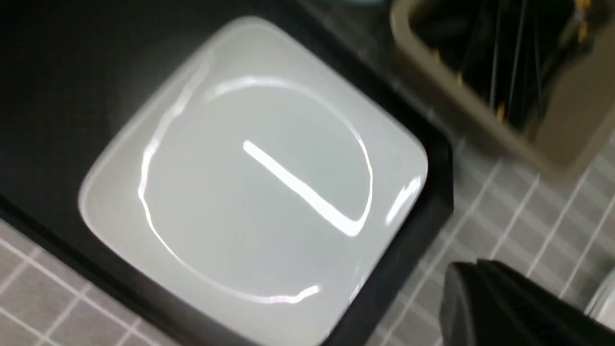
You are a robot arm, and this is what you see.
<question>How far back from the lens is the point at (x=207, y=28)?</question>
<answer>Estimated at 39.7 centimeters.</answer>
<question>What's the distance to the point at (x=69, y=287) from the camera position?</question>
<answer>The point at (x=69, y=287) sits about 34.4 centimeters away.</answer>
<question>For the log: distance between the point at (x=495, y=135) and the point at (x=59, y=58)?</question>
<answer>approx 36.8 centimeters</answer>
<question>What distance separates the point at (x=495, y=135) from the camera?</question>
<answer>Its depth is about 37.2 centimeters.</answer>
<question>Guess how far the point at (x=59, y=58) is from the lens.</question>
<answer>Approximately 35.8 centimeters.</answer>
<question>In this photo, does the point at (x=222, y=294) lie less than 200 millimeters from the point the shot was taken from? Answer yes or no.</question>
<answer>no</answer>
